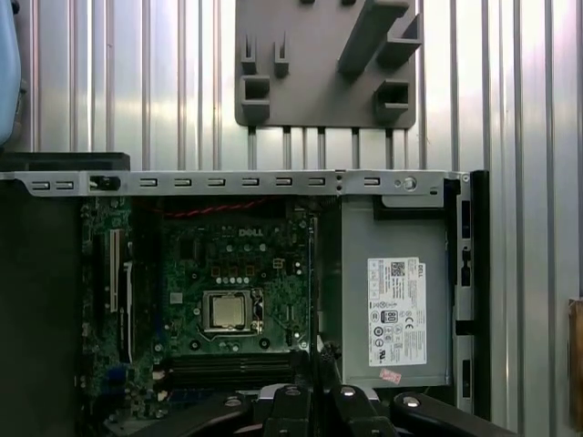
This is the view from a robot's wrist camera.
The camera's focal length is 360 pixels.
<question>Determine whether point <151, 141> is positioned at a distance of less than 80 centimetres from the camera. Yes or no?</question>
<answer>yes</answer>
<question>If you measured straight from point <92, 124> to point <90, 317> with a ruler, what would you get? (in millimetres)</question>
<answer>My estimate is 211 millimetres.</answer>
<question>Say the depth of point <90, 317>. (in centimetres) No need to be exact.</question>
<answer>Approximately 38 centimetres.</answer>
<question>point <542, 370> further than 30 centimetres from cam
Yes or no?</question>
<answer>yes</answer>
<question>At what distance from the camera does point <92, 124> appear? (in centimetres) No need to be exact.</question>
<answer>Looks like 40 centimetres.</answer>
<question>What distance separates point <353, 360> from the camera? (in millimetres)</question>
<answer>The depth is 257 millimetres.</answer>
